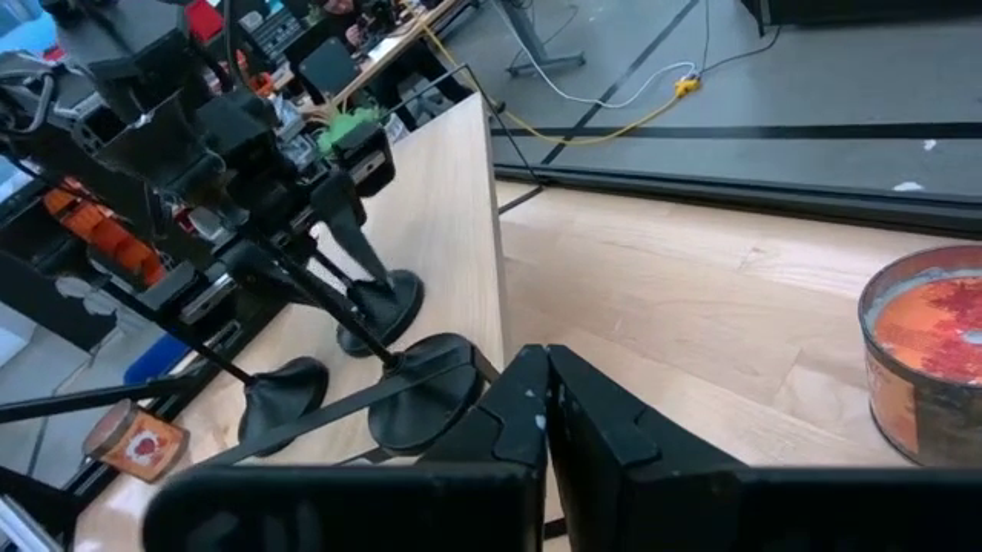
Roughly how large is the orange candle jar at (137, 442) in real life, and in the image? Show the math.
Physical size ≈ 10.6 cm
Opposite edges: (99, 422), (175, 462)
Size in the image = √((175 - 99)² + (462 - 422)²) = 86 px
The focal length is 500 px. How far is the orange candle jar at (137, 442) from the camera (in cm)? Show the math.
Distance from the camera = focal length · physical size / size in the image = 500 · 10.6 / 86 = 61.6 cm
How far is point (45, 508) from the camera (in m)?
0.67
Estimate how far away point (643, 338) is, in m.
0.39
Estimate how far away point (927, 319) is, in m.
0.23
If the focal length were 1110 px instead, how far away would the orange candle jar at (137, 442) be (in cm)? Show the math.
Distance from the camera = focal length · physical size / size in the image = 1110 · 10.6 / 86 = 136.8 cm
